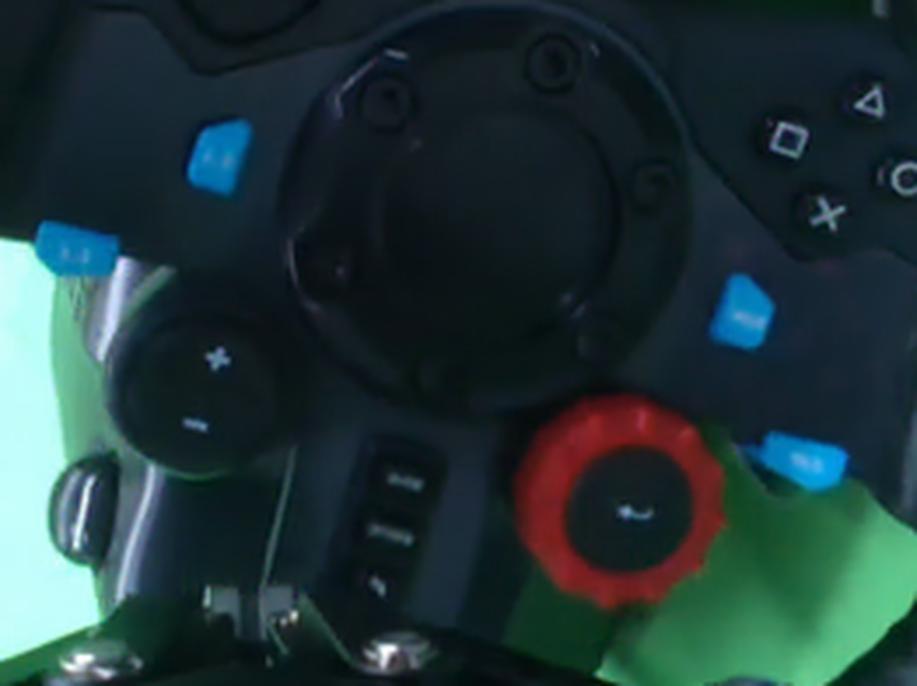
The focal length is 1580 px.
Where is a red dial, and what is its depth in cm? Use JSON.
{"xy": [621, 477], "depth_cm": 26.5}
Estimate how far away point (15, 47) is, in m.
0.241
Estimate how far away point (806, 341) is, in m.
0.273
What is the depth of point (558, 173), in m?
0.266
